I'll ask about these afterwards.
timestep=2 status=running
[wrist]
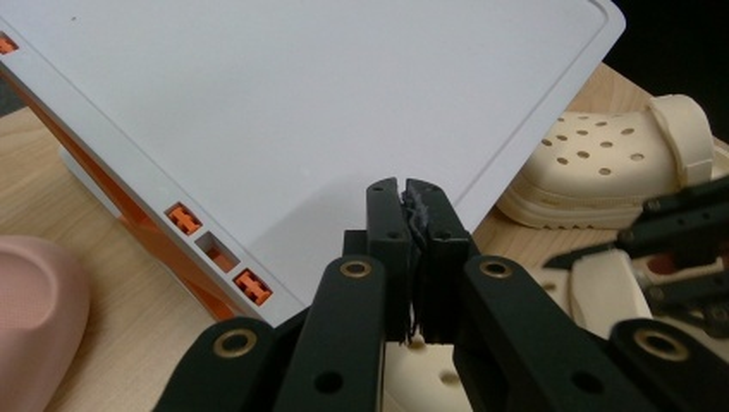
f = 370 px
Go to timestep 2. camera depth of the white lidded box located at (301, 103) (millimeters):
130
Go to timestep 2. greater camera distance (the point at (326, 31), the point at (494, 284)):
point at (326, 31)
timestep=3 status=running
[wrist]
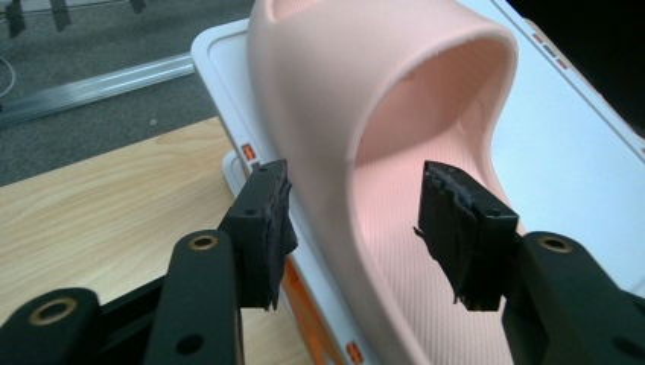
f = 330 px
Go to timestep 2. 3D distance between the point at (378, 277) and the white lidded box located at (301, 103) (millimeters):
82
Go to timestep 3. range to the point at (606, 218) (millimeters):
196
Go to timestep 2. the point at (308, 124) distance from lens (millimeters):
127
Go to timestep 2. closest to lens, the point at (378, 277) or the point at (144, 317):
point at (378, 277)
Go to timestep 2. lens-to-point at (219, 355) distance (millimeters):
55
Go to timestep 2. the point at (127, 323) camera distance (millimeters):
236
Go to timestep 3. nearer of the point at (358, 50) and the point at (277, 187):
point at (277, 187)
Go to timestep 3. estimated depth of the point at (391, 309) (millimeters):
131
